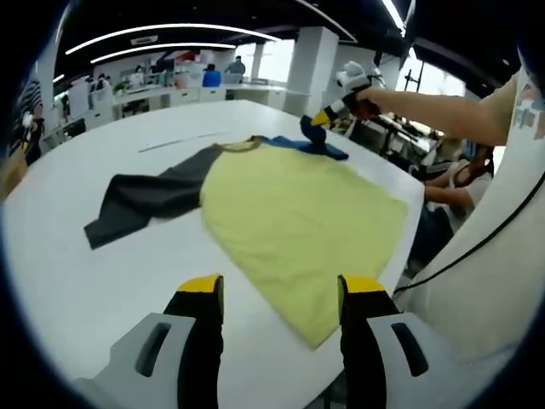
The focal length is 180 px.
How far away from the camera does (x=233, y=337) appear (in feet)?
0.425

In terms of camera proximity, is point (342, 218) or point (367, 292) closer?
point (367, 292)

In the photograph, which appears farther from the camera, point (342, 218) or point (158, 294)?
point (342, 218)

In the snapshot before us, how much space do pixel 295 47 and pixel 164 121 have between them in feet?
13.877

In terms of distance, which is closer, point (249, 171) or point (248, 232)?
point (248, 232)

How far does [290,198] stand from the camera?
301 millimetres

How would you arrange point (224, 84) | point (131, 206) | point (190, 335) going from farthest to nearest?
1. point (224, 84)
2. point (131, 206)
3. point (190, 335)

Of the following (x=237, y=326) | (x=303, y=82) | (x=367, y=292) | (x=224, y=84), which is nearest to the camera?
(x=367, y=292)

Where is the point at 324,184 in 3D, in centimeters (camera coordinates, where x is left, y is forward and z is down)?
(-8.8, 35.5, -3.5)

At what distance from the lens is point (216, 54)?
4.001m

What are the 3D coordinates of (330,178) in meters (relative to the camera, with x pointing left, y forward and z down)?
(-0.110, 0.379, -0.051)

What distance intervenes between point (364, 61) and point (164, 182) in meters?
4.899

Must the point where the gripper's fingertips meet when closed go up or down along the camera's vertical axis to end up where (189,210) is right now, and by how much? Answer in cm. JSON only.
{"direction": "up", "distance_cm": 3.9}

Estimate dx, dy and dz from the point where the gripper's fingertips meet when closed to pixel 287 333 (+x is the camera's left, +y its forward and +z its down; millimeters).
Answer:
(-10, 16, 75)

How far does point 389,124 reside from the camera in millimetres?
619

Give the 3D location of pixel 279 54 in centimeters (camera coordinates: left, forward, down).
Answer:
(0.5, 379.6, -410.6)

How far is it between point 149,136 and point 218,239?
46.6 centimetres

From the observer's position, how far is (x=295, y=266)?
7.88 inches

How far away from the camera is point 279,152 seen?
43.9 cm

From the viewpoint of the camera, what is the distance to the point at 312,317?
0.154 m

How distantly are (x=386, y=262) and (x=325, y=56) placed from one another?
440.5cm

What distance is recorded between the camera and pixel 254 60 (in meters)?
4.380

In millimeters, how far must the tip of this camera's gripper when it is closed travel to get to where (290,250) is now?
94

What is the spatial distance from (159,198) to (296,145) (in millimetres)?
386

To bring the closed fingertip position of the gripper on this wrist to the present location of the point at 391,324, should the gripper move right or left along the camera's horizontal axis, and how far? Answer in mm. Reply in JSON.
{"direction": "right", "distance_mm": 49}

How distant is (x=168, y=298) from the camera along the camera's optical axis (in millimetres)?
139

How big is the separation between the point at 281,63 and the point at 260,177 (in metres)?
5.125
